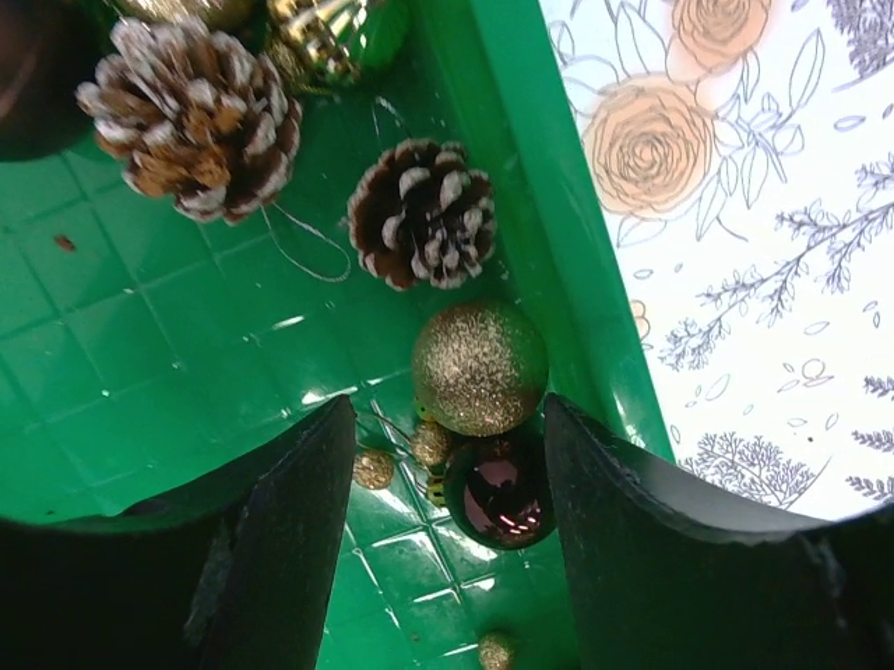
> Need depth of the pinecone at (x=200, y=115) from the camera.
roughly 0.121 m
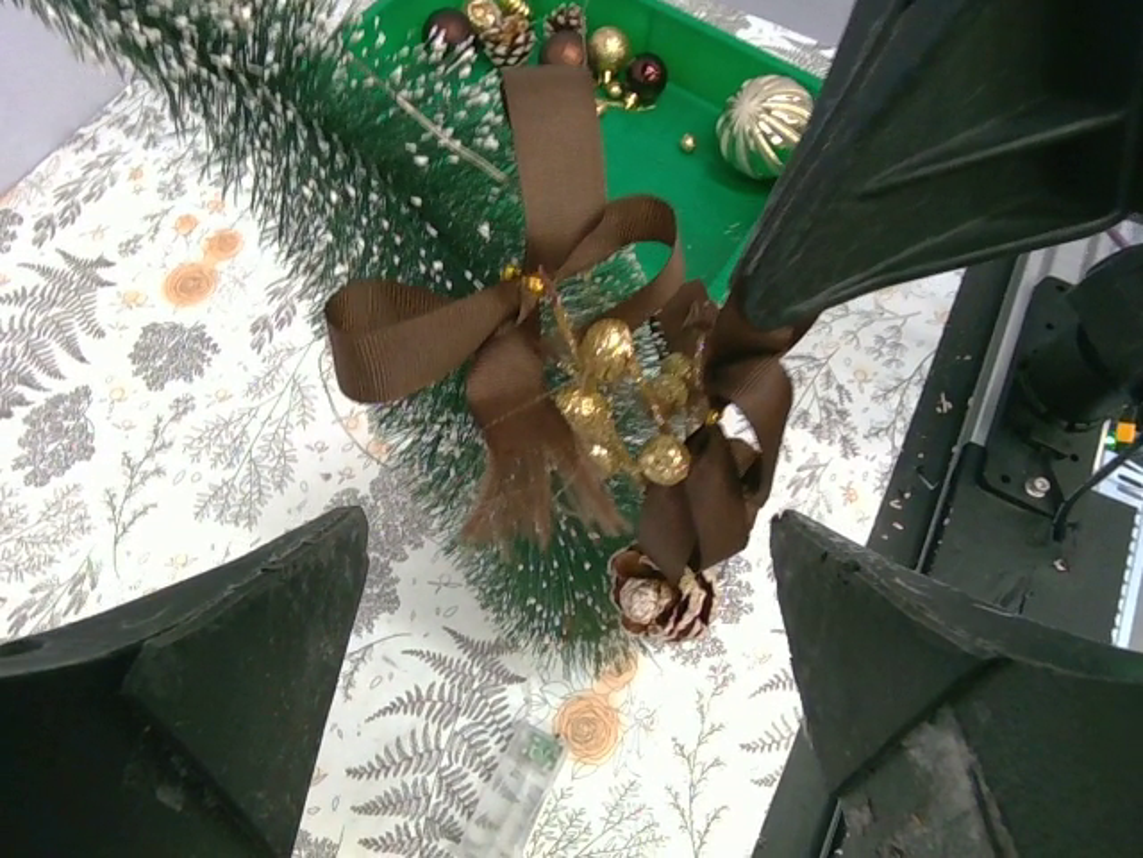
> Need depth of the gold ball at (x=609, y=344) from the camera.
roughly 0.154 m
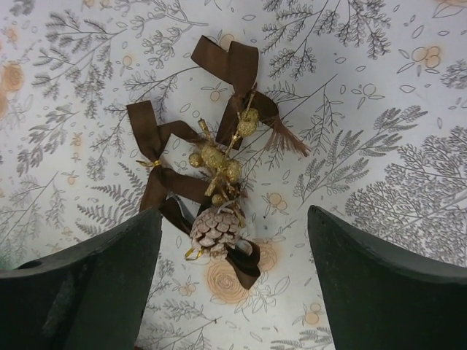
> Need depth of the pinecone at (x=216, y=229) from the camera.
roughly 0.212 m
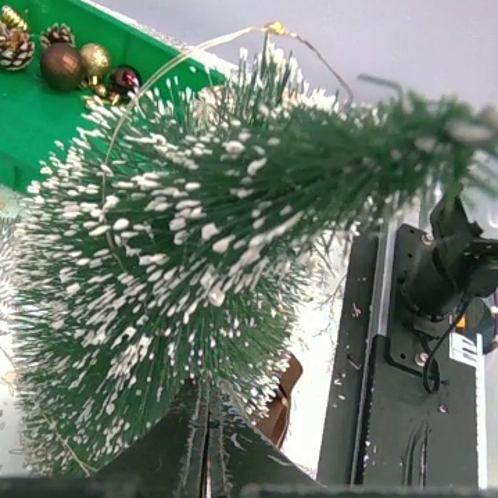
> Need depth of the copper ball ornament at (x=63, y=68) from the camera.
roughly 0.572 m
